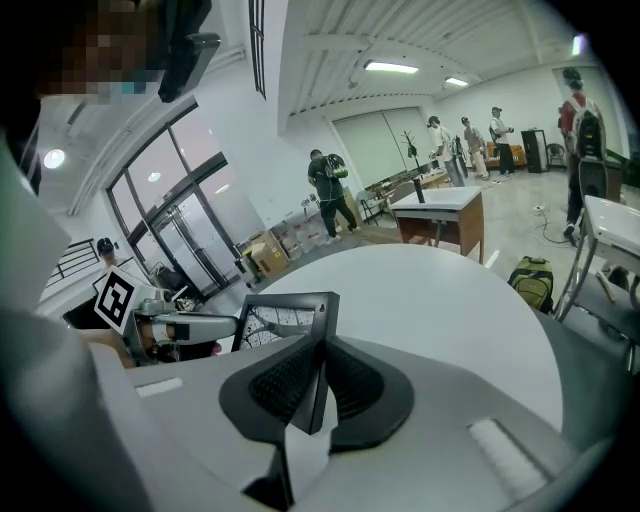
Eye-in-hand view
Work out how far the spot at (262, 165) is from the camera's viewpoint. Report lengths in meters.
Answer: 2.71
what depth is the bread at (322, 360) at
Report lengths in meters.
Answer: no bread in view
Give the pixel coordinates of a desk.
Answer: (441, 205)
